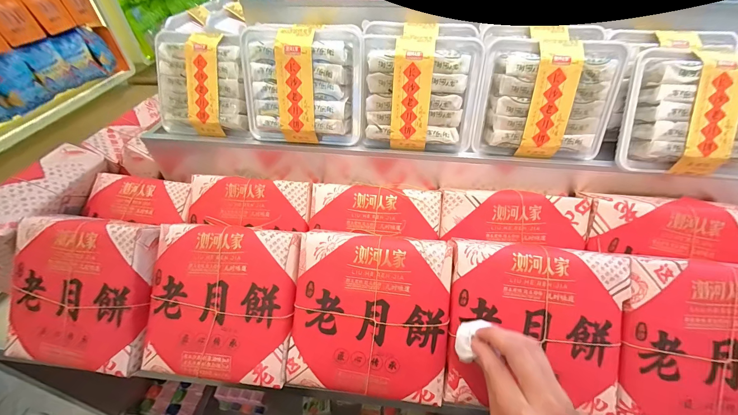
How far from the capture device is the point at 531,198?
414mm

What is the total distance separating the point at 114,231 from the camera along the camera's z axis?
39.2cm

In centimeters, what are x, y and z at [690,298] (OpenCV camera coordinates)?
(34.9, 9.9, 34.0)

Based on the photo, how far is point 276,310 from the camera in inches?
15.13

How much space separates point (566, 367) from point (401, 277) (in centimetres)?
20.6

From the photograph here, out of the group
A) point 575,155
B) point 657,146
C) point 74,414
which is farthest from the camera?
point 74,414

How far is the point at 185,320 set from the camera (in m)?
0.39

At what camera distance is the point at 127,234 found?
0.39 m

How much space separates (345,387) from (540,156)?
0.40 meters

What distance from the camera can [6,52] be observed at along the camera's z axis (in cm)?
124.5

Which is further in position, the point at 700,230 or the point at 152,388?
the point at 152,388

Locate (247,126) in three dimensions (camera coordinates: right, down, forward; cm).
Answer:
(-18.3, -12.3, 47.5)

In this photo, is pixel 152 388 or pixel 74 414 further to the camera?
pixel 74 414

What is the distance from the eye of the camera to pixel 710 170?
0.39 m

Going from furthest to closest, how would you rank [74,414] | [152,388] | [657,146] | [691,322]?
[74,414] → [152,388] → [657,146] → [691,322]

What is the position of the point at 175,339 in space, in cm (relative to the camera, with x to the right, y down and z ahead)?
(-24.2, 16.5, 39.2)

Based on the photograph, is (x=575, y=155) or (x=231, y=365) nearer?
(x=231, y=365)

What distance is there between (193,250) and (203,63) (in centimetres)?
27.0

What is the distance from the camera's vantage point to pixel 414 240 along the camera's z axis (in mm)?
381

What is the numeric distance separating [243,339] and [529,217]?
1.303 feet

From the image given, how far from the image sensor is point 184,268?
0.40 meters

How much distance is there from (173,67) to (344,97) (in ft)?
0.87

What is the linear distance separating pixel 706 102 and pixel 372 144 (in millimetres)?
407
